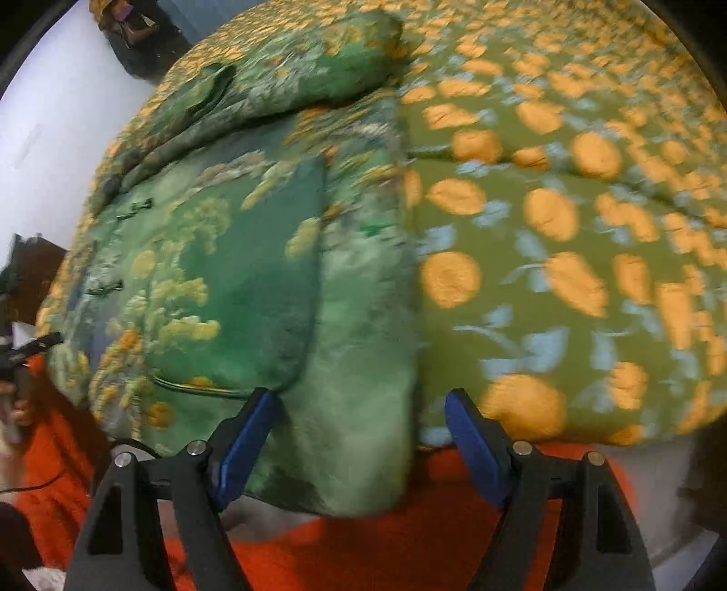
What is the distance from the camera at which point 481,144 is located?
0.153 meters

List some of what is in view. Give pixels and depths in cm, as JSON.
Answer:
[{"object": "bedspread", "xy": [568, 227], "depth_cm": 12.4}, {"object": "jacket", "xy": [236, 255], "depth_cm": 14.3}]

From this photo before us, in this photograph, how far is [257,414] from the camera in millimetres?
94

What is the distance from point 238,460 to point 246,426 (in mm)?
14

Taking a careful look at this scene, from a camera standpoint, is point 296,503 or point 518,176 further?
point 518,176

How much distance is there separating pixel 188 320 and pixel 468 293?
0.150m

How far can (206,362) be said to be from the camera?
130 millimetres

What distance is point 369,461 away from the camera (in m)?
0.099

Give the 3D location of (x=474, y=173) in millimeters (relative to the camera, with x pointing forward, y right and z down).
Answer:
(147, 74, -87)

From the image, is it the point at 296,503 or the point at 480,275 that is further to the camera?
the point at 480,275

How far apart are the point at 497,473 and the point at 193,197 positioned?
0.812 ft

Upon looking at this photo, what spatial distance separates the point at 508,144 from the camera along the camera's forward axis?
0.150 metres

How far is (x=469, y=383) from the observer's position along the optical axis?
0.378 ft

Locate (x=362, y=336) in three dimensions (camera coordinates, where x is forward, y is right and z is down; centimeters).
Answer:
(11.5, 0.2, 0.9)

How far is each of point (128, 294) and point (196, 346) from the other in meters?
0.107

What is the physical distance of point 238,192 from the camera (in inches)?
6.39

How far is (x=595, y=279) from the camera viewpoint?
0.362 feet

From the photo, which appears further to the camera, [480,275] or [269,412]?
[480,275]
